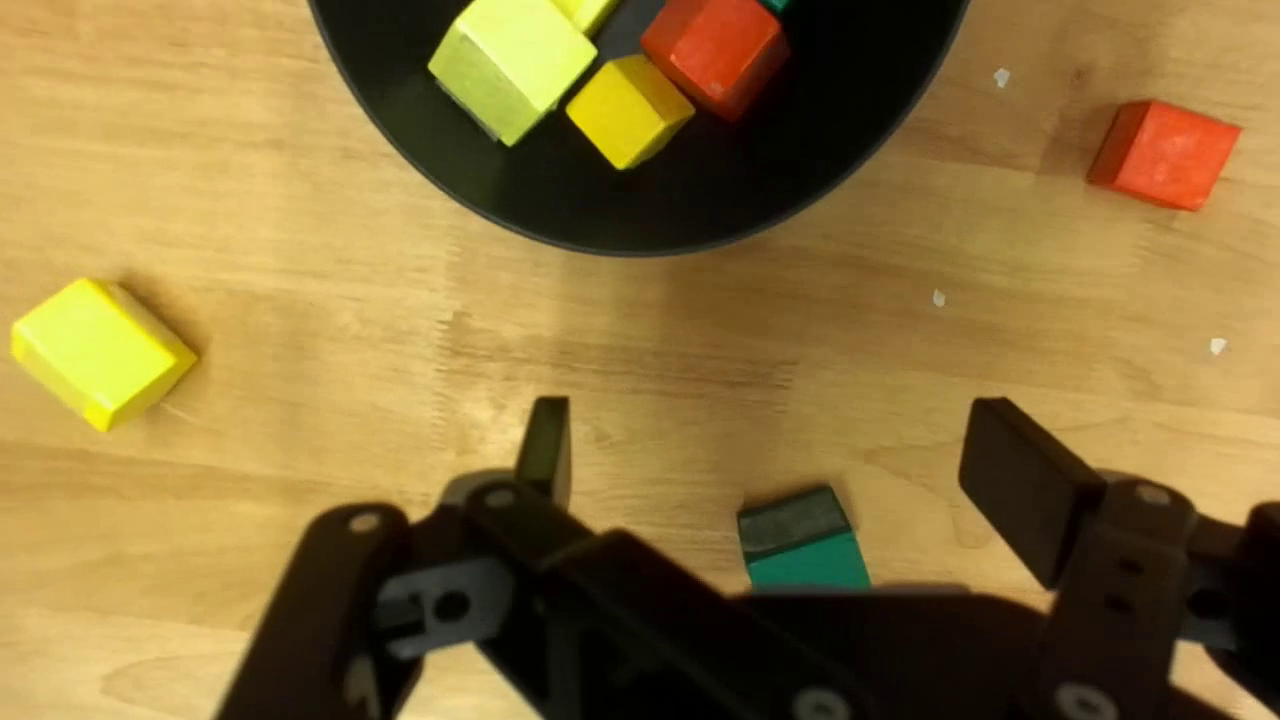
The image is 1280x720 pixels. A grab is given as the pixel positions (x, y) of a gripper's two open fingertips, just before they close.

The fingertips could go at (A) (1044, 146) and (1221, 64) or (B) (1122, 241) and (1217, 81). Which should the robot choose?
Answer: B

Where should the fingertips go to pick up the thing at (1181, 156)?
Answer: [[1076, 132], [1222, 181]]

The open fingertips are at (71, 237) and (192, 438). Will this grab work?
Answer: Yes

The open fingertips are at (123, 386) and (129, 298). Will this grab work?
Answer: No

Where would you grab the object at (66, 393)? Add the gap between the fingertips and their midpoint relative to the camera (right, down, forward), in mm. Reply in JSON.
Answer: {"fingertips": [[33, 280], [225, 405]], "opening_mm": 78, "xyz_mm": [-189, -7, 270]}

